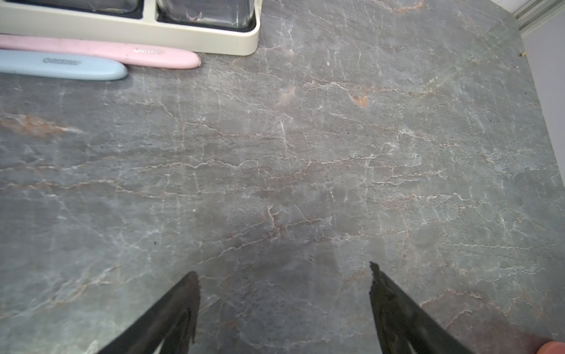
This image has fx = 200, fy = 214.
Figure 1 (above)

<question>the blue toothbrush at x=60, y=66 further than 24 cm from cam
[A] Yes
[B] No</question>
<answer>[B] No</answer>
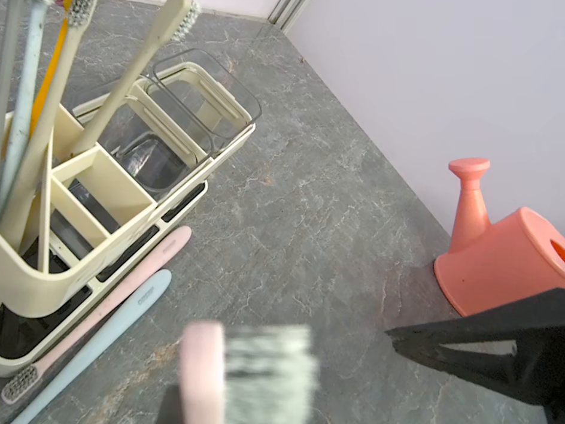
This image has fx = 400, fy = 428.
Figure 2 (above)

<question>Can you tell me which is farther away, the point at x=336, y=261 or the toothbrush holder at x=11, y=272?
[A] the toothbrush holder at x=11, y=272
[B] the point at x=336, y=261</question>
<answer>[B] the point at x=336, y=261</answer>
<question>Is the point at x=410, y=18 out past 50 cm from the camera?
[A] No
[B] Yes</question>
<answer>[B] Yes</answer>
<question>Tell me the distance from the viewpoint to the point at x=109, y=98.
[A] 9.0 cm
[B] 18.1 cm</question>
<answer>[B] 18.1 cm</answer>
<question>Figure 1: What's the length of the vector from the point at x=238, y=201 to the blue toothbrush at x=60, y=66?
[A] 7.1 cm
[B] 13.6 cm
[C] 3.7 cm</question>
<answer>[B] 13.6 cm</answer>
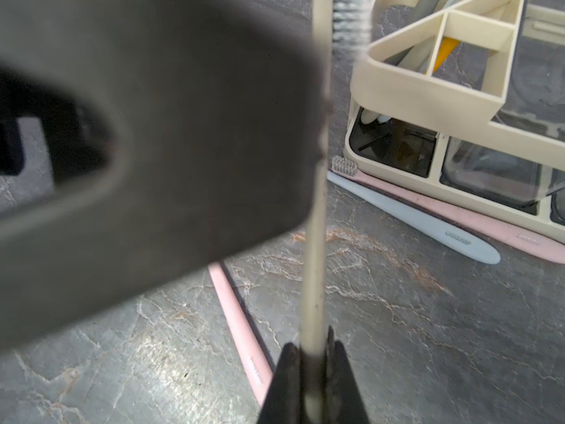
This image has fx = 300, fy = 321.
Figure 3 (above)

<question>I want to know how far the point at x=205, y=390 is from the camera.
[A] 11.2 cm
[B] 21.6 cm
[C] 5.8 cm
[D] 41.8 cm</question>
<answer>[B] 21.6 cm</answer>
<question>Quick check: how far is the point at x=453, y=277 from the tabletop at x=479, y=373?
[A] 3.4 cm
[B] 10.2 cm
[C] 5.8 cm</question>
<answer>[C] 5.8 cm</answer>
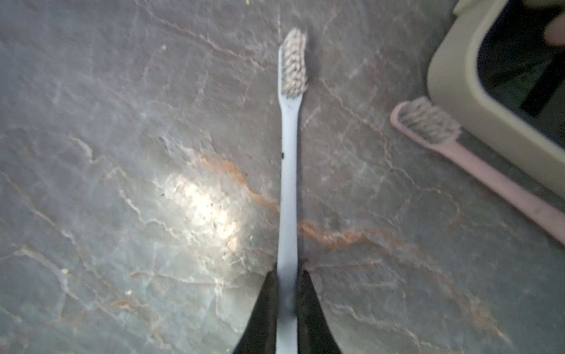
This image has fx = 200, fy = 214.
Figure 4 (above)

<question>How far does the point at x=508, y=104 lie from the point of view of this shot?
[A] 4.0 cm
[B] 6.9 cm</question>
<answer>[B] 6.9 cm</answer>
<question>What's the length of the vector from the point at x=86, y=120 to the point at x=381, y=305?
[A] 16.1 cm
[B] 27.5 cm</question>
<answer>[A] 16.1 cm</answer>
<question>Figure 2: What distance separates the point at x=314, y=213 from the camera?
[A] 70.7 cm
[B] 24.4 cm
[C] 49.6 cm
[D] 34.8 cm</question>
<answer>[C] 49.6 cm</answer>
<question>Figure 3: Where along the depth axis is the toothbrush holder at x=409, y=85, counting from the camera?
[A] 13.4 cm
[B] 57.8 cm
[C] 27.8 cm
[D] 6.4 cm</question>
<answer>[A] 13.4 cm</answer>
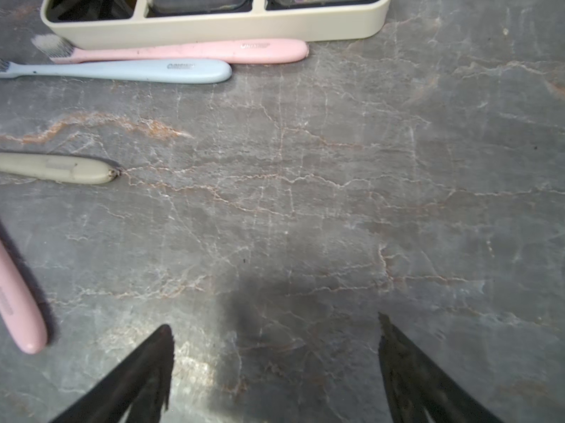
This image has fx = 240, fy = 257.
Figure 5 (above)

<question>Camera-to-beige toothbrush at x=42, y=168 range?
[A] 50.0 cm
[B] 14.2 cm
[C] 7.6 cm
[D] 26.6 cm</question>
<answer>[B] 14.2 cm</answer>
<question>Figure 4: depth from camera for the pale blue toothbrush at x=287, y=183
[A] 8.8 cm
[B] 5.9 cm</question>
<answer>[A] 8.8 cm</answer>
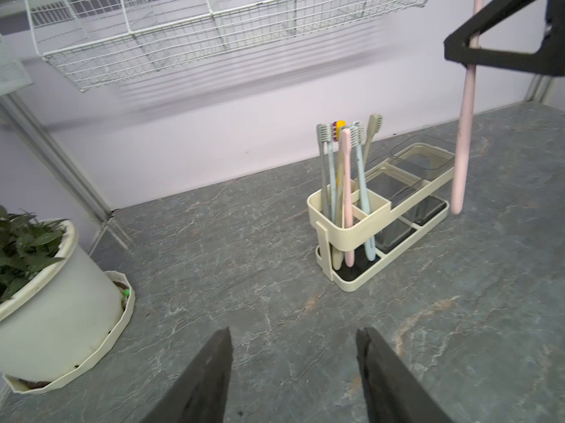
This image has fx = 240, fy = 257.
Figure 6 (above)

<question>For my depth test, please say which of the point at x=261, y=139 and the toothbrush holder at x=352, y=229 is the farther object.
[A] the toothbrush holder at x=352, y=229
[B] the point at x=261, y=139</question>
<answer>[B] the point at x=261, y=139</answer>
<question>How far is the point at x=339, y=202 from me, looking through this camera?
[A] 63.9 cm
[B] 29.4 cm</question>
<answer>[B] 29.4 cm</answer>
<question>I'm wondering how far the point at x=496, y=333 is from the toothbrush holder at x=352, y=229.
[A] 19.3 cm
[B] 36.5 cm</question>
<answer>[A] 19.3 cm</answer>
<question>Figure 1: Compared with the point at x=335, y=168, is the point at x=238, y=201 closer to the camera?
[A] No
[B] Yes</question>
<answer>[B] Yes</answer>
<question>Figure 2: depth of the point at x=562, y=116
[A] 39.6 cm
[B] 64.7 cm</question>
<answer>[B] 64.7 cm</answer>
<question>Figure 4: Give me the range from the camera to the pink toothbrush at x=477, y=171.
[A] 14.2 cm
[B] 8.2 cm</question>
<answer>[B] 8.2 cm</answer>
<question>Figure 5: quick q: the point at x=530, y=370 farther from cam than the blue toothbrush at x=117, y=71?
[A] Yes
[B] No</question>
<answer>[B] No</answer>
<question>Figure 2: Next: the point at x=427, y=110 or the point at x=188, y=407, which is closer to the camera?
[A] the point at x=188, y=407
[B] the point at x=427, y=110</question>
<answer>[A] the point at x=188, y=407</answer>
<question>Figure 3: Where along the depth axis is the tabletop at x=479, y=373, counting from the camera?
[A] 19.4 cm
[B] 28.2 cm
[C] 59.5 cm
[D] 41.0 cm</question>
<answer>[A] 19.4 cm</answer>
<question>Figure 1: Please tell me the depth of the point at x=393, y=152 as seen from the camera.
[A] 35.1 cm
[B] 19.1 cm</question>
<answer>[B] 19.1 cm</answer>
